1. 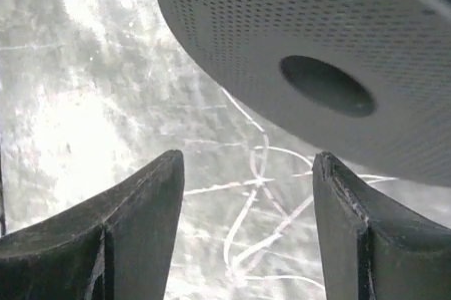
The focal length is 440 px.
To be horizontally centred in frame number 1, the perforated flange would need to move left.
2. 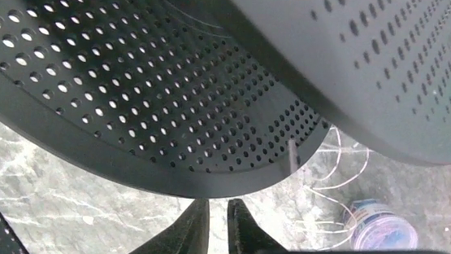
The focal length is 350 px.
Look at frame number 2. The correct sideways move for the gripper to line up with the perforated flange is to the left.
